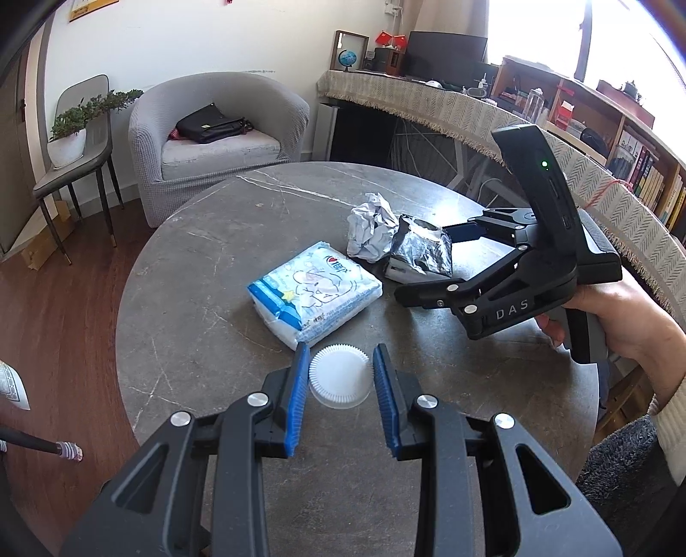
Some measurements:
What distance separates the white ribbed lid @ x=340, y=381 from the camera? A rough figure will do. I'd say 0.11 metres.
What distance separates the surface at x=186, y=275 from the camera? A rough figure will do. I'd say 0.18 metres.
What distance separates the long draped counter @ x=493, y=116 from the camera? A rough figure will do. I'd say 0.63 metres.
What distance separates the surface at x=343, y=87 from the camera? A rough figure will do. I'd say 1.18 metres.
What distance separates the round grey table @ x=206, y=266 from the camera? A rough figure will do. I'd say 0.19 metres.
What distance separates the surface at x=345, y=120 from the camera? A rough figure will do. I'd say 1.30 metres.
